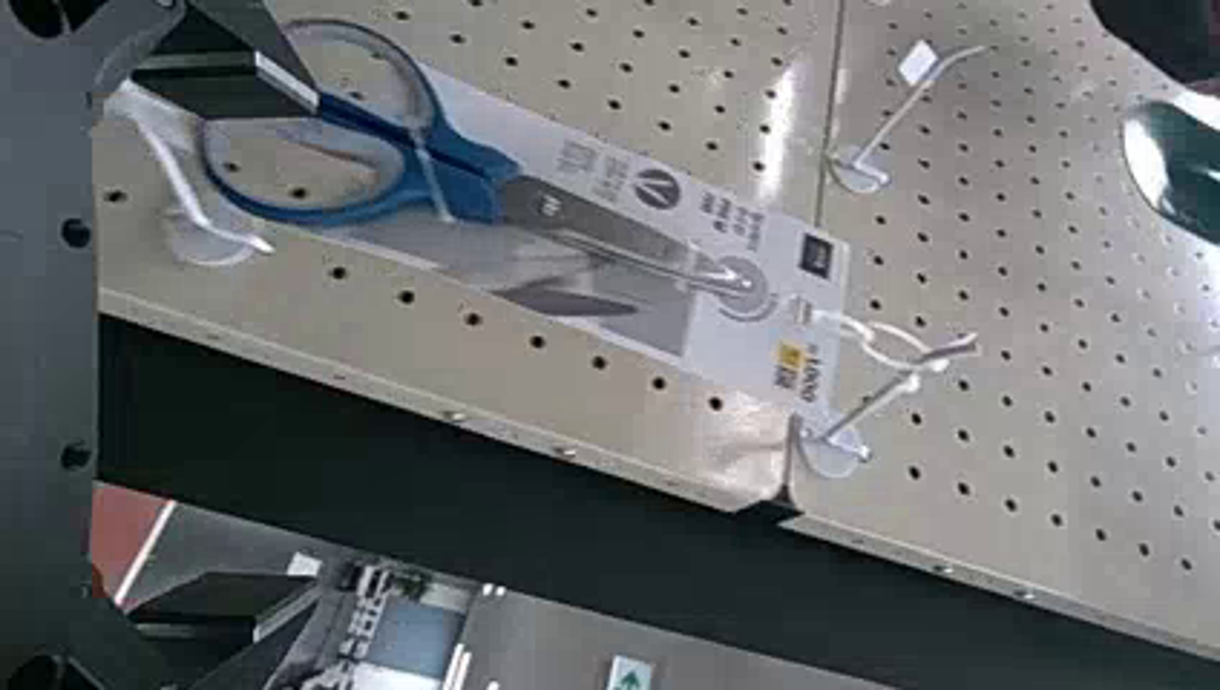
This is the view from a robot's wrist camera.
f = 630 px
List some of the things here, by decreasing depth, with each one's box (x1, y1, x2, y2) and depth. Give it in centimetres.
white metal hook: [829, 40, 990, 193], 36.9 cm
white metal hook: [791, 310, 978, 477], 29.8 cm
blue-handled scissors: [201, 20, 754, 296], 18.5 cm

